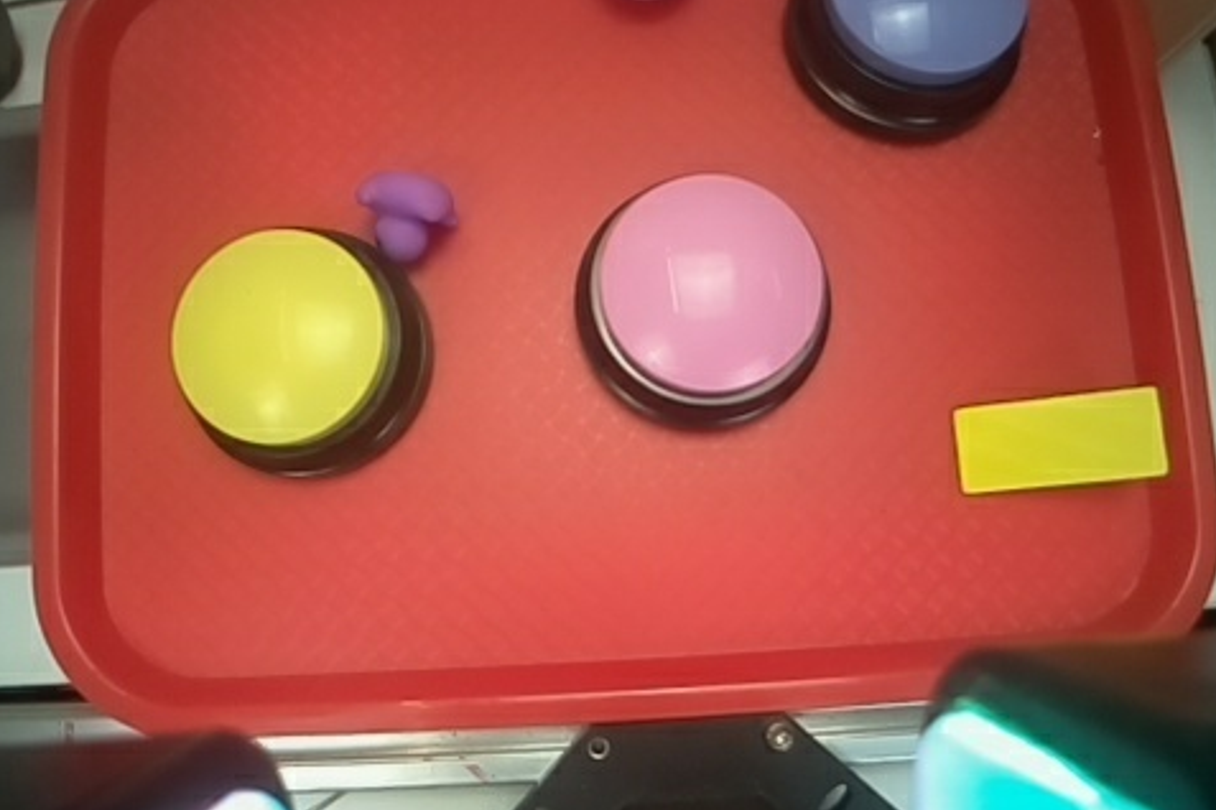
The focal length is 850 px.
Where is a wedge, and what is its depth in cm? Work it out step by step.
Location: (1064, 439)
Edge pixels: (958, 451), (1163, 431)
Size in the image = √((1163 - 958)² + (451 - 431)²) = 206 px
Physical size ≈ 6.7 cm
Depth = focal length × physical size / size in the image = 850 × 6.7 / 206 = 27.6 cm
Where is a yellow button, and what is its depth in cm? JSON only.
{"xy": [286, 345], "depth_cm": 26.2}
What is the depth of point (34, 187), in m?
0.31
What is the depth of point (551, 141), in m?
0.31
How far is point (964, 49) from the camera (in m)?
0.28
